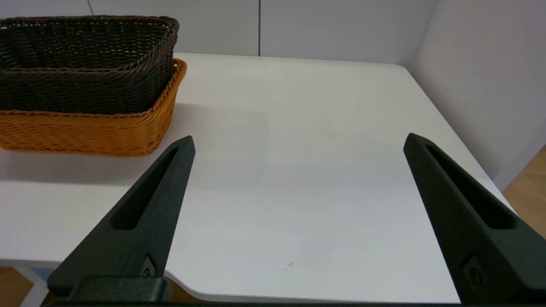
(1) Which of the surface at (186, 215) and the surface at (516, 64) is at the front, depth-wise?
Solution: That's the surface at (186, 215).
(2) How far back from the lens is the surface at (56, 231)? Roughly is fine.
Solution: Around 325 mm.
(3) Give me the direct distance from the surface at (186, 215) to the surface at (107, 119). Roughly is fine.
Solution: Looks like 181 mm.
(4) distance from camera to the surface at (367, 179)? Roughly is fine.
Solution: 415 mm or so.
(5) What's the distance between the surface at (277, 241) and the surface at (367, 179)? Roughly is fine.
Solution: Best guess: 175 mm.
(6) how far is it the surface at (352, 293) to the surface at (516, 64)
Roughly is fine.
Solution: My estimate is 459 mm.
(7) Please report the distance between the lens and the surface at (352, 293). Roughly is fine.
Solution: About 282 mm.
